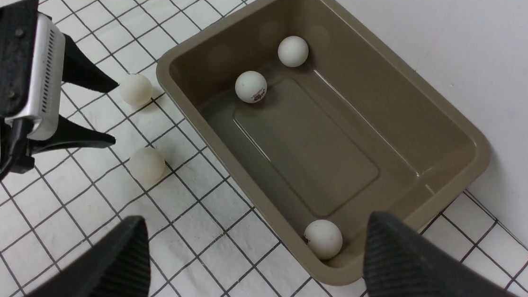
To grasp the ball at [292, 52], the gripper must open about 1.6 inches.
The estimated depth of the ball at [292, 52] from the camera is 21.8 inches.
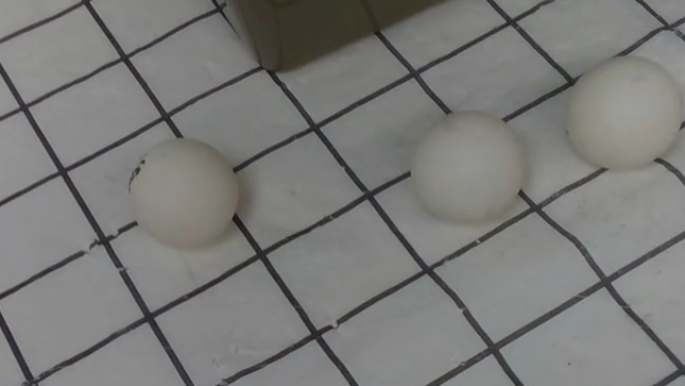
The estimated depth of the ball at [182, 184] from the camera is 13.2 inches.
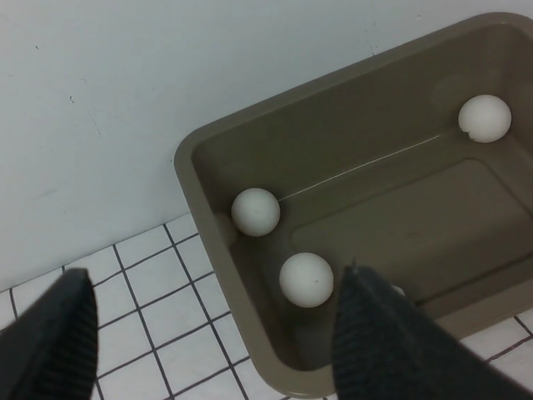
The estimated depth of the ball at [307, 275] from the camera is 17.7 inches.
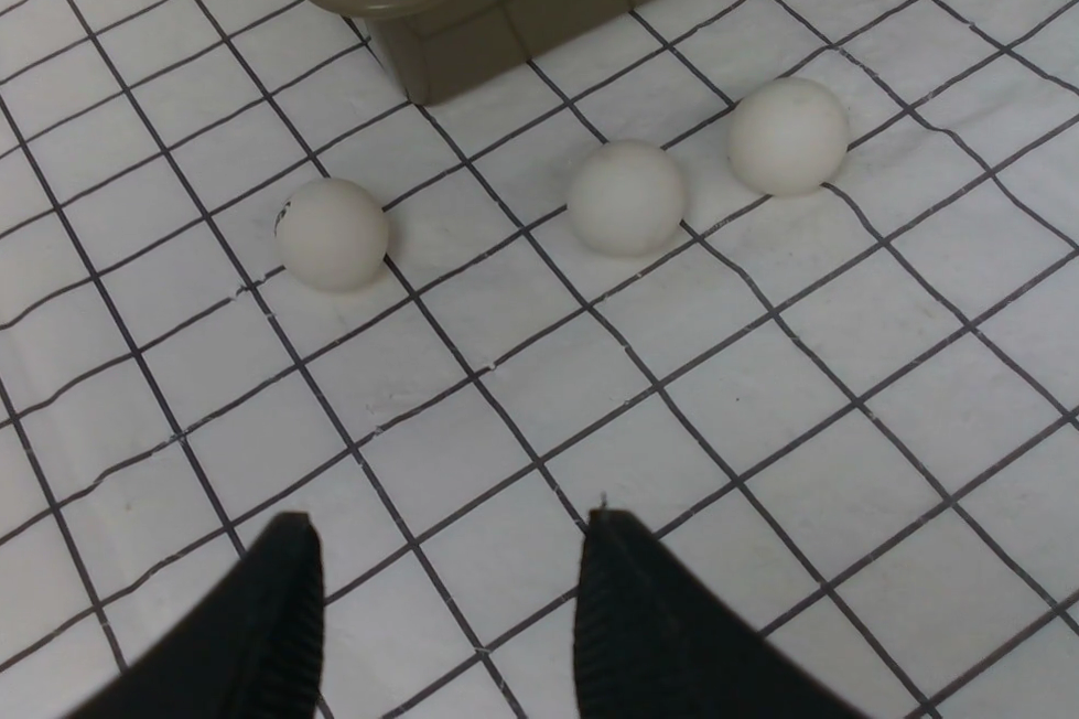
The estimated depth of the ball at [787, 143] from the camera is 13.4 inches.
